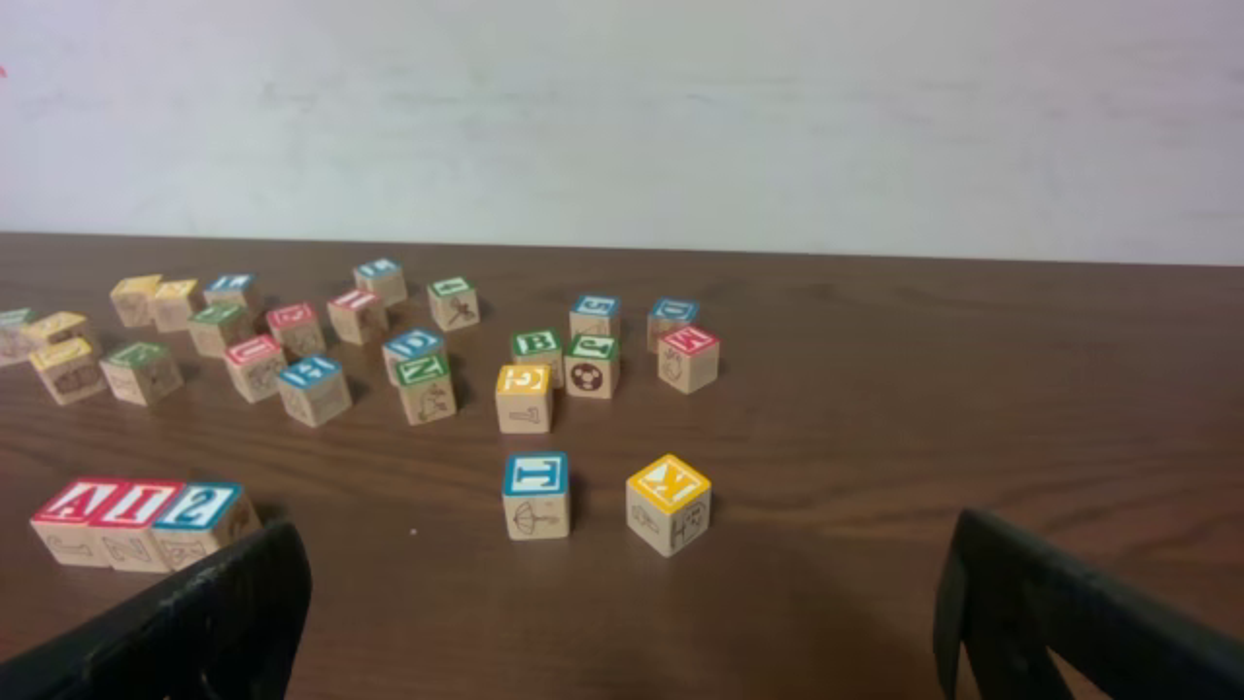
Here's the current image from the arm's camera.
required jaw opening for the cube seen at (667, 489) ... 4 cm
